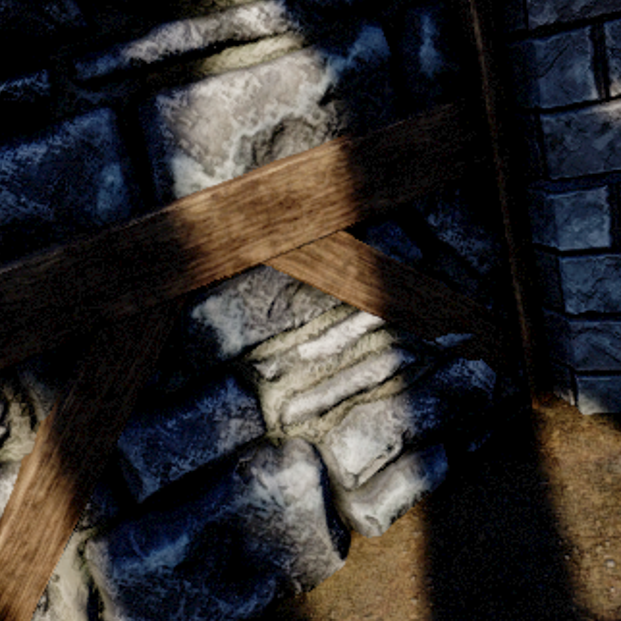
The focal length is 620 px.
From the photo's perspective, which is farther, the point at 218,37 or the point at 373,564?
the point at 373,564

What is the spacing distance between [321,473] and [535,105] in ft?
4.77

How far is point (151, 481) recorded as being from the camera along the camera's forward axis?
6.59 ft

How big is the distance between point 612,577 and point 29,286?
76.3 inches

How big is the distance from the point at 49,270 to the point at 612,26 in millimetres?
1817

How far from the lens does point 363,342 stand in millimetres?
2310

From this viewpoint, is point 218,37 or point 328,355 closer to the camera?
point 218,37

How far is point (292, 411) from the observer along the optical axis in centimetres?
221

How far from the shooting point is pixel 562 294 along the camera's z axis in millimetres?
2388

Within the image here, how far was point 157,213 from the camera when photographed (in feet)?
5.74

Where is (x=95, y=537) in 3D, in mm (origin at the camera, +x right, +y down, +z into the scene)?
(-715, 732, 2029)

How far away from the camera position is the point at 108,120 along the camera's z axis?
1723 mm

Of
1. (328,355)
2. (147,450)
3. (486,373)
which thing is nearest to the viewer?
(147,450)

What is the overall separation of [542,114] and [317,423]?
1.30 m

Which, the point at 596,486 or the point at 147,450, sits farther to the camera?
the point at 596,486

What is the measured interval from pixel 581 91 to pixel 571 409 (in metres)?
1.24

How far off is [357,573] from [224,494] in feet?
1.93

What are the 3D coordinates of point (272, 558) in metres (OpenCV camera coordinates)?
(-0.15, 0.85, 2.25)

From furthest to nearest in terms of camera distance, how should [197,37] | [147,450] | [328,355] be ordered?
[328,355] → [147,450] → [197,37]

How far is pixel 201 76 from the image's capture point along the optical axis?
1.88m

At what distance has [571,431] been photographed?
253 centimetres

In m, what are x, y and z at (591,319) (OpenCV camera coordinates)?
(0.99, 0.01, 2.38)

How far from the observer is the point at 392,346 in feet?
7.67
